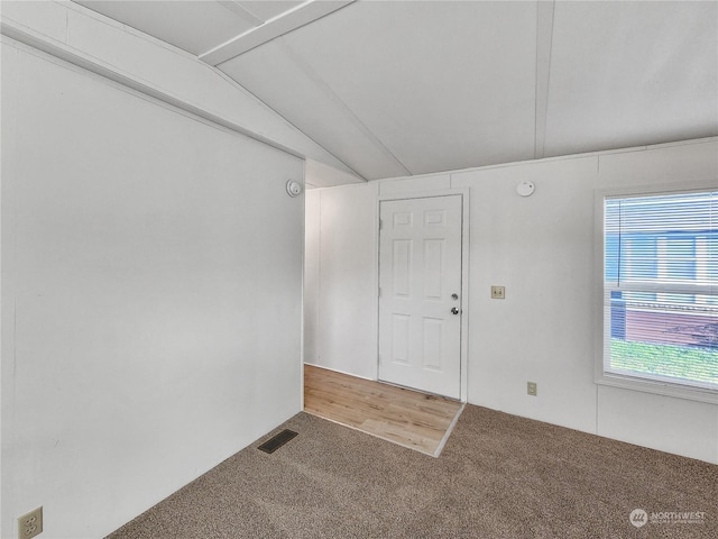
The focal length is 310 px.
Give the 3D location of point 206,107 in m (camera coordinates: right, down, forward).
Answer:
(-0.86, -0.92, 1.74)

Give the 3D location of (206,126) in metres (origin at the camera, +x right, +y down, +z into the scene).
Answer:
(-0.92, -0.86, 1.85)

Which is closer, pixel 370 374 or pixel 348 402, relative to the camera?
pixel 348 402

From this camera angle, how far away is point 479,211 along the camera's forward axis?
2762 mm

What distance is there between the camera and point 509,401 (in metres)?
2.64

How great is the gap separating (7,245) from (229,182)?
3.50ft

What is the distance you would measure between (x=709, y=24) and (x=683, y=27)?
0.08m

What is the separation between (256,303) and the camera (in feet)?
7.19

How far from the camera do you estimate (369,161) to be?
9.14 feet

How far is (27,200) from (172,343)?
0.88 metres

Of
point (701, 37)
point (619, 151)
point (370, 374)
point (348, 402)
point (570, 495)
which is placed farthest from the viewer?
point (370, 374)

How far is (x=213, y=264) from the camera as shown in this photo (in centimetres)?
189

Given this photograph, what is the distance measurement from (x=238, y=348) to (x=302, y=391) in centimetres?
82

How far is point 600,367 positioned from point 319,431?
2160 millimetres

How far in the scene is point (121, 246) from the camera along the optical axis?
1487mm

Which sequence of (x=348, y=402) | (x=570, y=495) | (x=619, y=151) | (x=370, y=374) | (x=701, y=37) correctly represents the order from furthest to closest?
(x=370, y=374) > (x=348, y=402) > (x=619, y=151) > (x=570, y=495) > (x=701, y=37)

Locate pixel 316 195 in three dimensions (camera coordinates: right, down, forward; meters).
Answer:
(-0.50, -0.87, 3.64)

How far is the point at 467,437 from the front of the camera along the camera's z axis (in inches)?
89.8

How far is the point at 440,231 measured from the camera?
2938mm

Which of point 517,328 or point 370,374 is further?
point 370,374

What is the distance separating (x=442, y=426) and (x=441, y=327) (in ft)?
2.84

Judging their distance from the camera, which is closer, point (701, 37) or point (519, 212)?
point (701, 37)

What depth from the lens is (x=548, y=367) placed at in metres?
2.48
